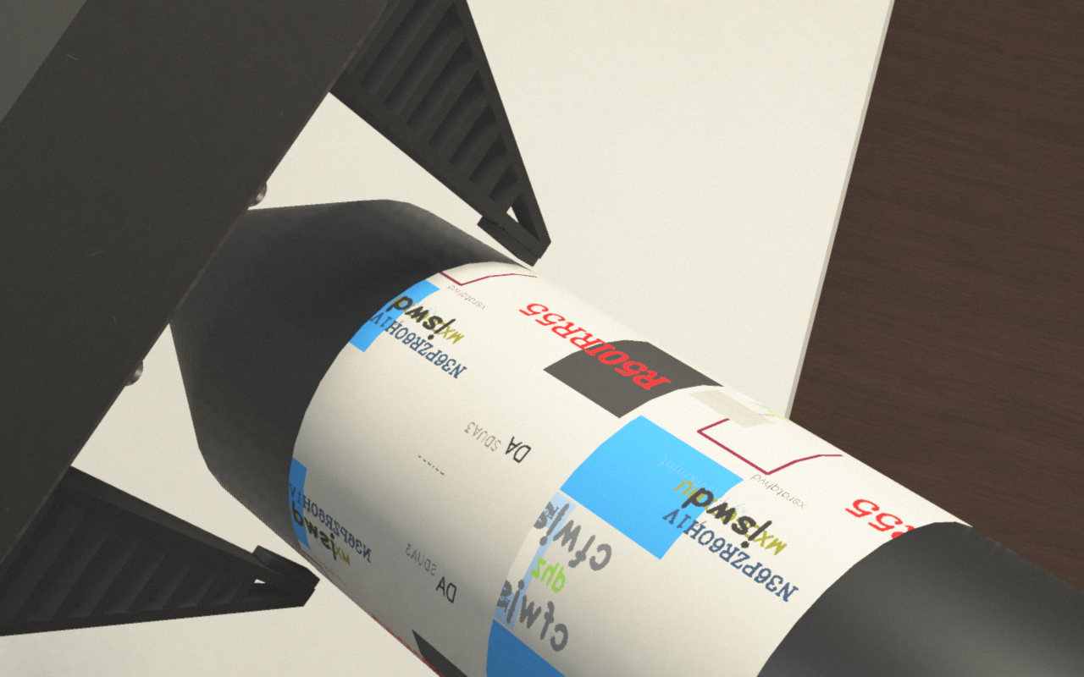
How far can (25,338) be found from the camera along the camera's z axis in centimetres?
24.0

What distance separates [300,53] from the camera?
0.25m

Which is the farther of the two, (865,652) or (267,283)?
(267,283)

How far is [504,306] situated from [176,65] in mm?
96

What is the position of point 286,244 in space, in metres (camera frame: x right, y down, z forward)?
(-0.052, -0.019, 0.342)

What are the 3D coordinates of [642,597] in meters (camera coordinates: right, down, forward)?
(0.016, 0.041, 0.263)

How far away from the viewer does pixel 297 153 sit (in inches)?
26.53

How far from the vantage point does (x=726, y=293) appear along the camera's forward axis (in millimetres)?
654

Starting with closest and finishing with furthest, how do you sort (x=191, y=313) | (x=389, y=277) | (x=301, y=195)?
1. (x=389, y=277)
2. (x=191, y=313)
3. (x=301, y=195)

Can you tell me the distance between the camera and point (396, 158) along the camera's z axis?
0.67m

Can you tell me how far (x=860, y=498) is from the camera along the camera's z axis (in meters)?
0.27

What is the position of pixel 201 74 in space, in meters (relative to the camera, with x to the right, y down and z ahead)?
(-0.049, -0.038, 0.242)

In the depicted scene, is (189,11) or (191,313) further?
(191,313)

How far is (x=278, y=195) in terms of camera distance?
0.67 m

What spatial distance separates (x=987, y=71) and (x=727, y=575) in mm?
1425

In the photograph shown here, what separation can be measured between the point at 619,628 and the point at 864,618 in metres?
0.04

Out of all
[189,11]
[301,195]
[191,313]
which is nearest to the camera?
[189,11]

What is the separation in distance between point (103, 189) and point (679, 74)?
0.47 m

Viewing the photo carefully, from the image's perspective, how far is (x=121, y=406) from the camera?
0.63m

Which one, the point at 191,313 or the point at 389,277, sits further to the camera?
the point at 191,313

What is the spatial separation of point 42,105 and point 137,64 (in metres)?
0.01

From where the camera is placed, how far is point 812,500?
0.872 ft

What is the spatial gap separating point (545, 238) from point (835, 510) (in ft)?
0.33
